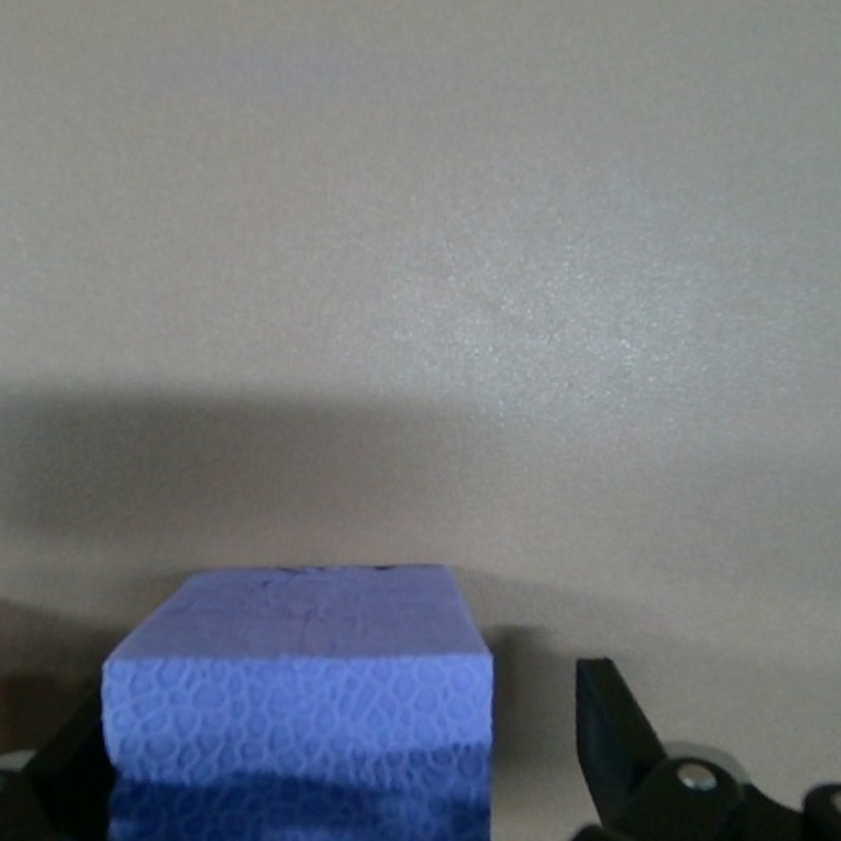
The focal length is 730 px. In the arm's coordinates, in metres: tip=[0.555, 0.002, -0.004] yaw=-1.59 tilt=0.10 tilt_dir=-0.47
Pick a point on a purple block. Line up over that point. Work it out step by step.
Purple block: at (299, 707)
Where the gripper would land: (366, 671)
Gap right in the picture ≈ -0.009 m
Gap up in the picture ≈ 0.015 m, after correcting for the viewing angle (in raw pixels, the point is below the landing spot)
Picture right, in the arm's axes = (cos(yaw), sin(yaw)) = (cos(-1.59), sin(-1.59)) = (-0.019, -1.000)
Picture up, in the arm's axes = (-sin(yaw), cos(yaw)) = (1.000, -0.019)
Move = gap right · picture right + gap up · picture up = -0.009 · (-0.019, -1.000) + 0.015 · (1.000, -0.019) = (0.015, 0.009) m
Goal = tip + move = (0.555, 0.002) + (0.015, 0.009) = (0.570, 0.011) m
Distance to move = √(0.015² + 0.009²) = 0.017 m
Lined up already (within 0.02 m)? 0.017 < 0.02, so yes
